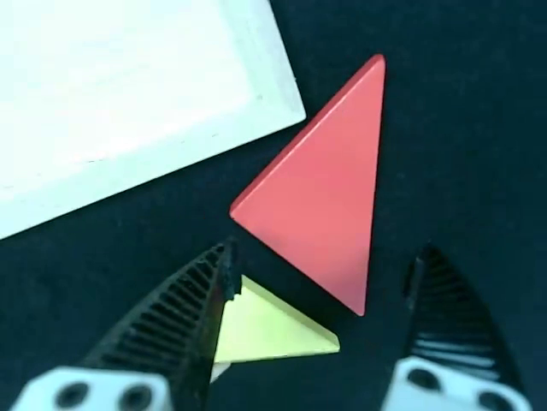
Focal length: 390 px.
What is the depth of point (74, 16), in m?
0.113
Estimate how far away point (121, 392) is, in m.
0.074
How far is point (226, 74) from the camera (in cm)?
12.1
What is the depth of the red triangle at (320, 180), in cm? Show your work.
Real size ≈ 4.2 cm
Endpoints: (259, 175), (374, 185)
Size in the image = √((374 - 259)² + (185 - 175)²) = 115 px
Distance from the camera = focal length × real size / size in the image = 390 × 4.2 / 115 = 14.2 cm
